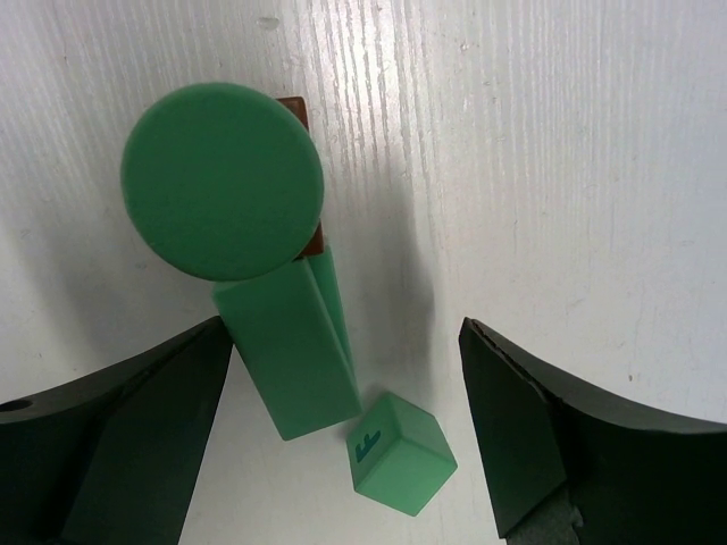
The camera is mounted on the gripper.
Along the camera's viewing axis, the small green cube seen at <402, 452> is 162 millimeters out.
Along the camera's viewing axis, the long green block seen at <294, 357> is 141 millimeters out.
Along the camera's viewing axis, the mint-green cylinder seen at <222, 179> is 63 millimeters out.
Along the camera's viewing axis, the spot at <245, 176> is 63 millimeters out.
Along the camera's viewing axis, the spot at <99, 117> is 136 millimeters out.
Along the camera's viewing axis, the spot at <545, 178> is 165 millimeters out.
